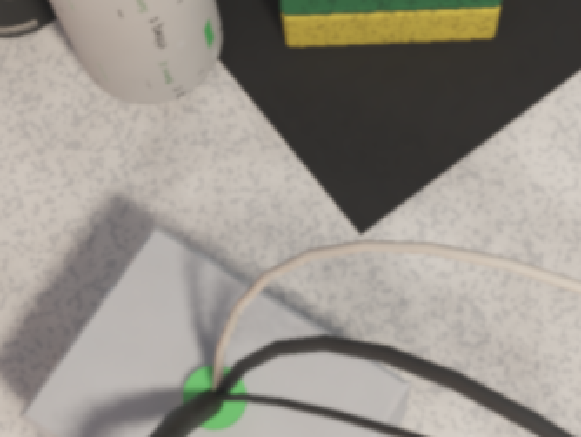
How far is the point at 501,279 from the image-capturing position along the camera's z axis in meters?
0.609

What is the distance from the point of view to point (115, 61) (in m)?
0.590

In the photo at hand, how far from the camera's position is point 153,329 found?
0.527 metres

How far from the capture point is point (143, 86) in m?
0.614

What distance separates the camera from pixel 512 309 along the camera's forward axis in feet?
1.986

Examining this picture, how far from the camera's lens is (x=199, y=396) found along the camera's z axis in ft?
1.654
